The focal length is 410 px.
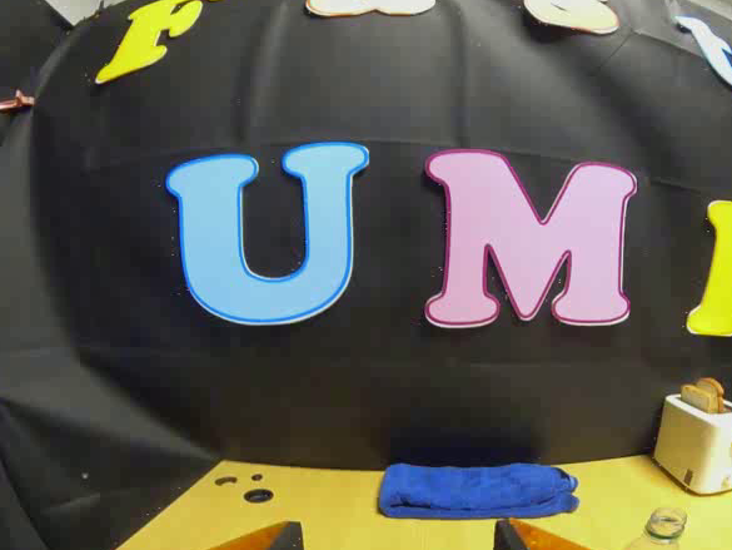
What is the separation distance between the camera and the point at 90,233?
644mm

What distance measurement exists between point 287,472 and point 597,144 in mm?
911

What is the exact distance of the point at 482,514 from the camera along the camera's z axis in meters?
0.491

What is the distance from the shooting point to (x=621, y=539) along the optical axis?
0.361 m

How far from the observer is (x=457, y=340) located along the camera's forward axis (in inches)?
24.26

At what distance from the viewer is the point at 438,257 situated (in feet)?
1.990

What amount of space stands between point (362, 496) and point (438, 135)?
700 millimetres

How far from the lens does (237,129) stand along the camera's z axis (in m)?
0.626

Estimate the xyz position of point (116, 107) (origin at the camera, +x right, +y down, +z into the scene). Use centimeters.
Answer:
(-50.6, -42.1, 64.5)

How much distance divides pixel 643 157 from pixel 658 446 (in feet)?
2.073

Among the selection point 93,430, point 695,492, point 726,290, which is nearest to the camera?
point 695,492

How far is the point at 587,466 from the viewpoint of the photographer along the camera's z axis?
0.617 m

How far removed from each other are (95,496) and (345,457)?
0.584 m

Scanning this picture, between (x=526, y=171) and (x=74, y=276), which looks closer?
(x=526, y=171)

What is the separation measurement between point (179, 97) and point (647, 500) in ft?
3.843

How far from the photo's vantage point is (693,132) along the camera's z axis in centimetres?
54.2

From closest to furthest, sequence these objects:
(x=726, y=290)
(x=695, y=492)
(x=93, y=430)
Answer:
(x=695, y=492)
(x=726, y=290)
(x=93, y=430)

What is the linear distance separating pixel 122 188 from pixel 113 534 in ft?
2.718

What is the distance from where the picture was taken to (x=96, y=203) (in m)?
0.639

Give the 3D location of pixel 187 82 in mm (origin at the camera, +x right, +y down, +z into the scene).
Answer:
(-341, -438, 638)

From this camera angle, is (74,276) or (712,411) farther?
(74,276)

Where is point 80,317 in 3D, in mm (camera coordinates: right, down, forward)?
(-578, 64, 661)

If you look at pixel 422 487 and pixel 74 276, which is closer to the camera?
pixel 422 487
